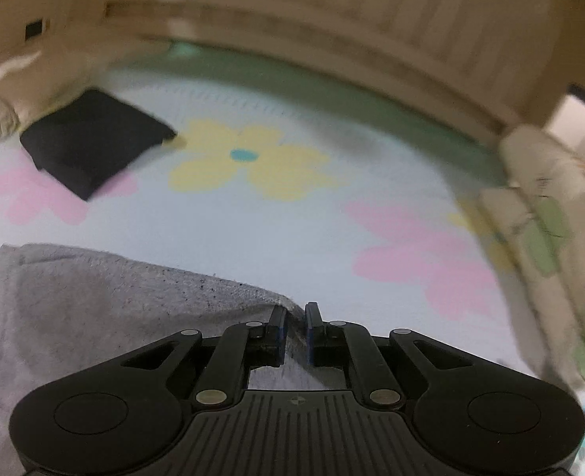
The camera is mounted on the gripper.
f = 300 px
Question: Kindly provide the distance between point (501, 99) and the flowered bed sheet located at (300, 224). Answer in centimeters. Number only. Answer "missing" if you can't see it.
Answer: 113.5

